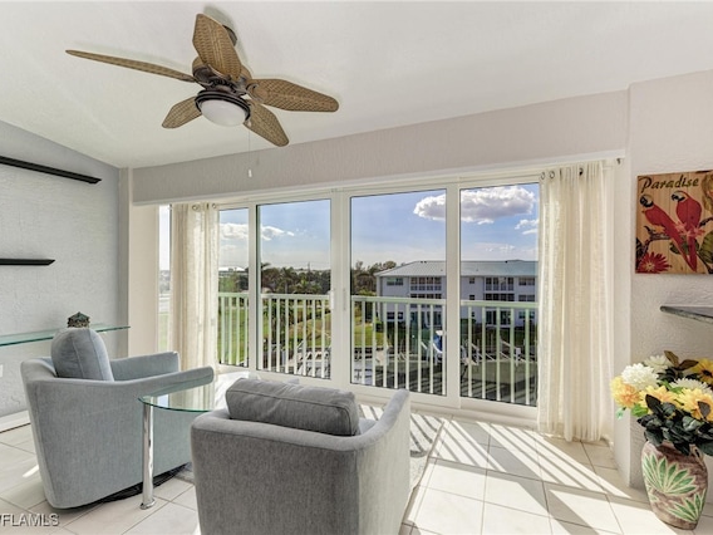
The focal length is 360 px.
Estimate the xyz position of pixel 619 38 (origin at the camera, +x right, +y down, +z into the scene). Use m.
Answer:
(1.35, -1.18, 1.76)

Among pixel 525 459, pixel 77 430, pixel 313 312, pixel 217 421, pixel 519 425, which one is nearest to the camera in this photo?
pixel 217 421

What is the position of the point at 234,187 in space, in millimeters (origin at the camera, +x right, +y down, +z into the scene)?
(-1174, -768, 3497)

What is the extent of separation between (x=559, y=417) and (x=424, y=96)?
2528mm

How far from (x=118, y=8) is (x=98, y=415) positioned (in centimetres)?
214

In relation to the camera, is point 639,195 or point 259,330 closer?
point 639,195

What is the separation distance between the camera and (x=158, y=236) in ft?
14.1

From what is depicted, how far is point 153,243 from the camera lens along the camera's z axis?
428 centimetres

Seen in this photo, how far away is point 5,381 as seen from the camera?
3192 millimetres

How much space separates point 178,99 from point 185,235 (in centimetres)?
178

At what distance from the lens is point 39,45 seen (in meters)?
2.29

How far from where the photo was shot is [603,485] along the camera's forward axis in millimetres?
2030

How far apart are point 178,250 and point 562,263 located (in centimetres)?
387

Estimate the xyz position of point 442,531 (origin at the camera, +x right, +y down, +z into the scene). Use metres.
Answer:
(0.43, 1.31, 1.73)

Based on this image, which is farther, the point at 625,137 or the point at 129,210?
the point at 129,210

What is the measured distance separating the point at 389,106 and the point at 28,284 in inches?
138

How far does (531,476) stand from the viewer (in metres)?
2.15

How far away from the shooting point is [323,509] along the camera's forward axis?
123cm

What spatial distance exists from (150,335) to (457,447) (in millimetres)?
3605

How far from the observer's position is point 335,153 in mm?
3027

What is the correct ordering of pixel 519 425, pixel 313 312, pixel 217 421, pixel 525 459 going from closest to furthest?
pixel 217 421 < pixel 525 459 < pixel 519 425 < pixel 313 312

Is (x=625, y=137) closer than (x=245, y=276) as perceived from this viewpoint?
Yes

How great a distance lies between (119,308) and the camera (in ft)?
13.3
